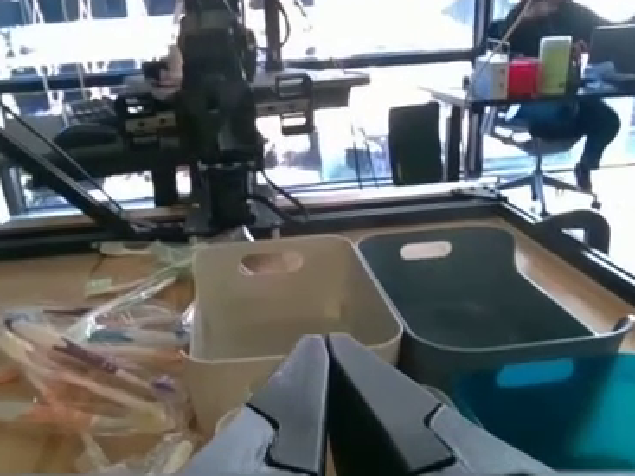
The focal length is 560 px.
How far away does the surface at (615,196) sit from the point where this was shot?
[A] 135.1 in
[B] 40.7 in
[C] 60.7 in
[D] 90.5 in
[A]

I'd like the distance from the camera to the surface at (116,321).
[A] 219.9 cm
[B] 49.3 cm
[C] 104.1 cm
[B]

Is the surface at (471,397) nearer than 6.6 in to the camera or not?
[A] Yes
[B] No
[B]

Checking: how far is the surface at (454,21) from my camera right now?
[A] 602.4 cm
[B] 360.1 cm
[B]

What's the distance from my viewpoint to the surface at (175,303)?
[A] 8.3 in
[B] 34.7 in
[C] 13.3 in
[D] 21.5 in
[D]

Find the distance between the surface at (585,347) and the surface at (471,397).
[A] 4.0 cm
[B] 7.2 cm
[B]

